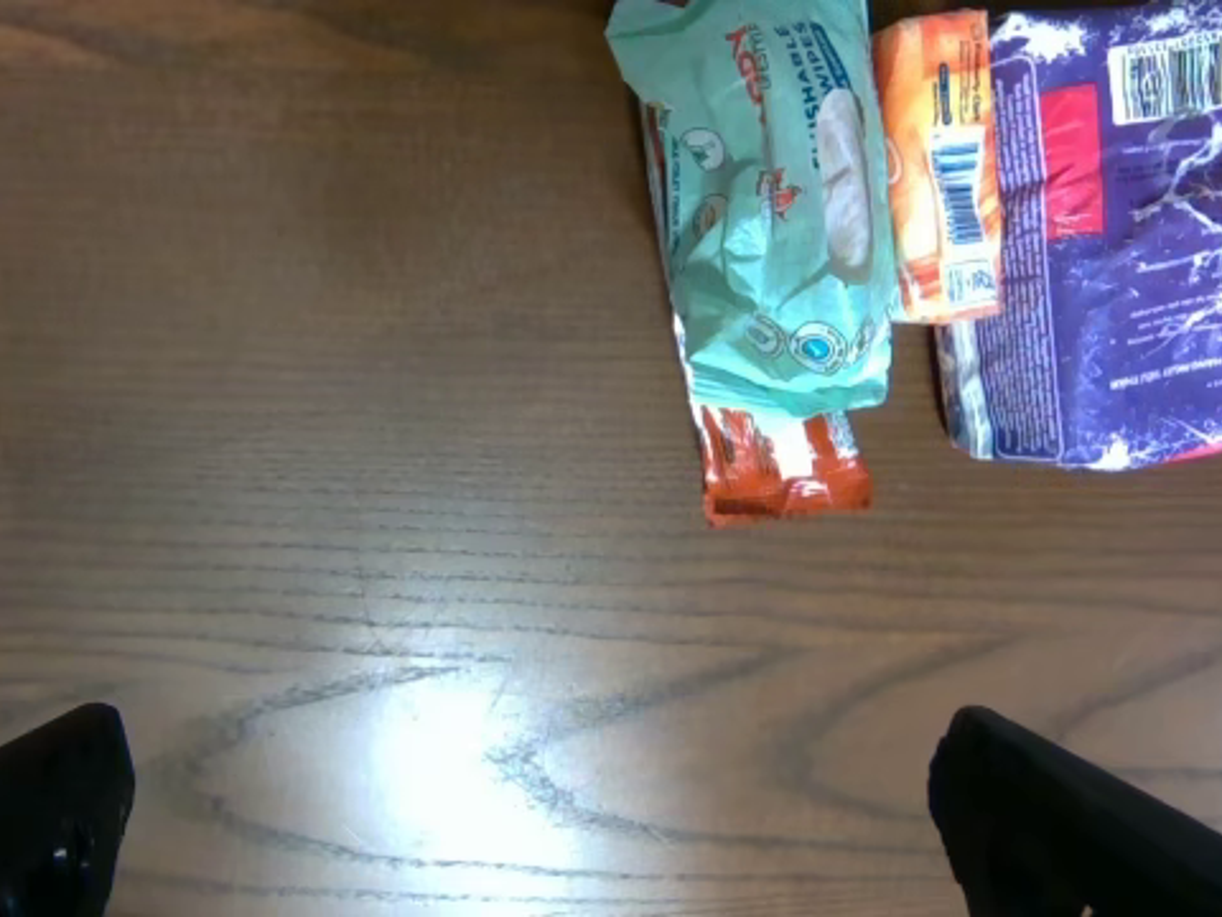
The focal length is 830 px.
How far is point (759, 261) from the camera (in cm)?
19.8
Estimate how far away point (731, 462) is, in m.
0.247
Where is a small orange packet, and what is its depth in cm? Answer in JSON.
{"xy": [933, 49], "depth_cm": 19.4}
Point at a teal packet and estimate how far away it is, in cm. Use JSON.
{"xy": [744, 67], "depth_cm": 17.9}
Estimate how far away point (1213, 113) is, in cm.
20.0
